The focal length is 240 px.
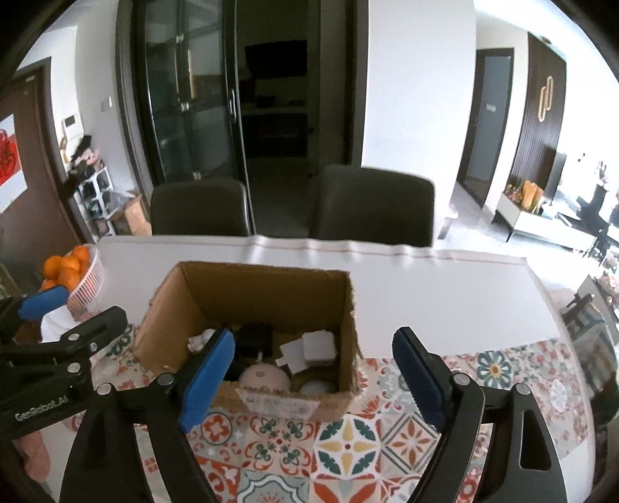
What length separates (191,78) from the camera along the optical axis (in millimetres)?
979

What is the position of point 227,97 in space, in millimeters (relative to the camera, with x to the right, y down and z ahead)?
(-501, -988, 1070)

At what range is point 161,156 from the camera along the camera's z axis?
134.6 centimetres

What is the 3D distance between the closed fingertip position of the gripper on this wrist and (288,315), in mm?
220

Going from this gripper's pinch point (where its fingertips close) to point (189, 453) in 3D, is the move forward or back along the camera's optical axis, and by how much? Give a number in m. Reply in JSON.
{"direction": "back", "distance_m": 0.084}

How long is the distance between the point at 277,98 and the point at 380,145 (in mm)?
2142

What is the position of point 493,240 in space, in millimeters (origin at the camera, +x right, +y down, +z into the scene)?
(1815, -263, 1897)

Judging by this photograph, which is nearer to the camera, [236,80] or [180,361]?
[180,361]

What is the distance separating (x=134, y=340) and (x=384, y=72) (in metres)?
1.360

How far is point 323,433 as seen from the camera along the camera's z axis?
0.270 metres

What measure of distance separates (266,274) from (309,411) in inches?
6.59

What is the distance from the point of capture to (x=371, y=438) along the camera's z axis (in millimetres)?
261

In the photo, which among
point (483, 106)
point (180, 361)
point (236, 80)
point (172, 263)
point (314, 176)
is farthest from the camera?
point (483, 106)

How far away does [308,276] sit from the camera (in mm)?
285

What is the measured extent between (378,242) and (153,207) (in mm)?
747

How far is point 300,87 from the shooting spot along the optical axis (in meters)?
2.357

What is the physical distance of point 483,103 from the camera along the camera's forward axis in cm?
215.7

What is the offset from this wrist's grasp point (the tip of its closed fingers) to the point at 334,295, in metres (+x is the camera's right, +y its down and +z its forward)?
(0.027, 0.000, 0.174)

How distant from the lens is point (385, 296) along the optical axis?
0.453 meters

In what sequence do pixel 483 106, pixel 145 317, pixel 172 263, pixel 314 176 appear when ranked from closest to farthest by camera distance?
pixel 145 317 → pixel 172 263 → pixel 314 176 → pixel 483 106

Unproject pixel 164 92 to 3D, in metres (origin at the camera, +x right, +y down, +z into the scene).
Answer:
(-0.974, -1.141, 1.014)

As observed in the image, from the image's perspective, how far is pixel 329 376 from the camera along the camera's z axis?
0.319 metres

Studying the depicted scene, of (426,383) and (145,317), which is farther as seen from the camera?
(145,317)

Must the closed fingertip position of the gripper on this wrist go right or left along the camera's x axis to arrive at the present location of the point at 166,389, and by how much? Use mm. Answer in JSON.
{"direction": "left", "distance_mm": 55}

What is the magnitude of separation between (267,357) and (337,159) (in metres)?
1.398

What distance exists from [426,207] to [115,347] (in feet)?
2.917

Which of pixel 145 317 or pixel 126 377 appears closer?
pixel 145 317
